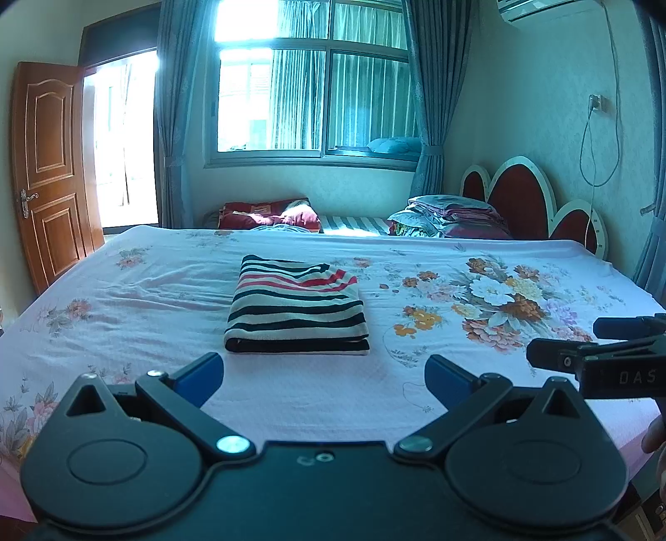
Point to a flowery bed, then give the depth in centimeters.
(493, 336), 51.3 cm
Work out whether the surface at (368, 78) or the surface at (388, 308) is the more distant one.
the surface at (368, 78)
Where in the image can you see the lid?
can't see any lid
